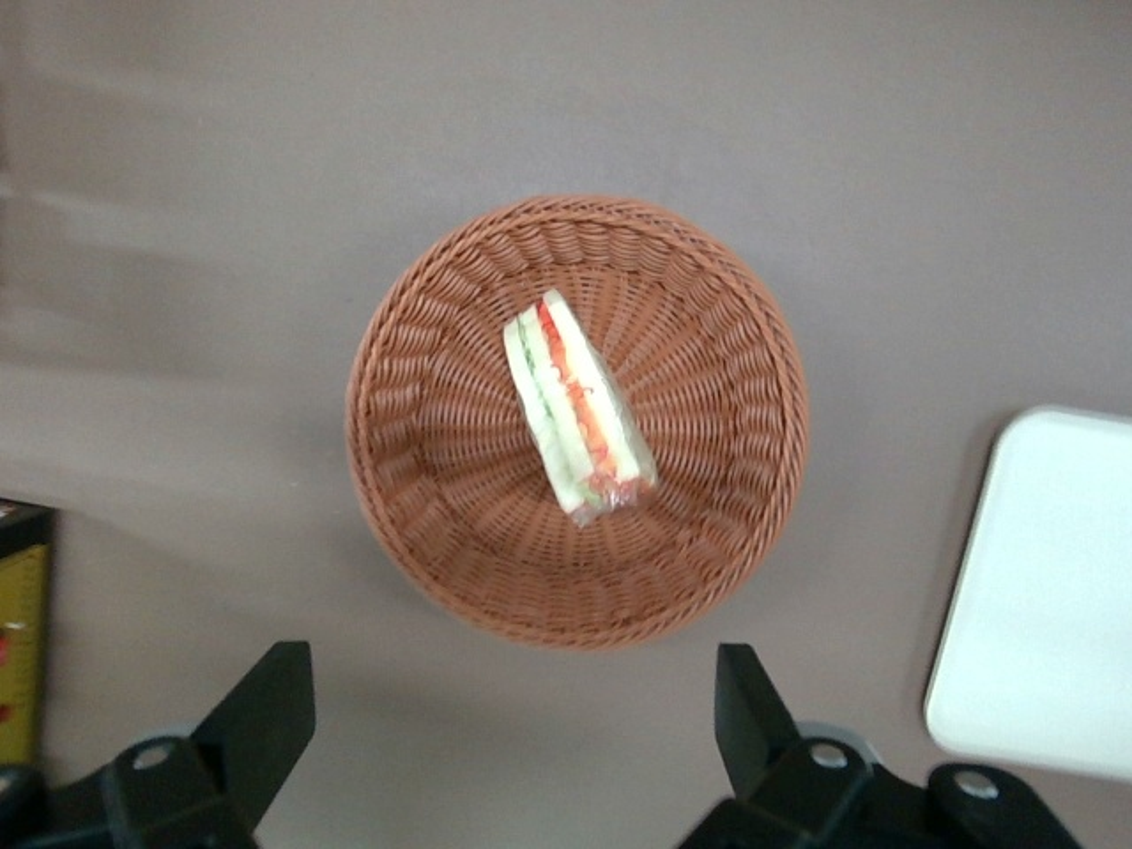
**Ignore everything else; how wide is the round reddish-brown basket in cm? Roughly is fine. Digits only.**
29

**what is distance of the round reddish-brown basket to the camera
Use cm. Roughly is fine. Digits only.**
47

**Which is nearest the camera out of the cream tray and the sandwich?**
sandwich

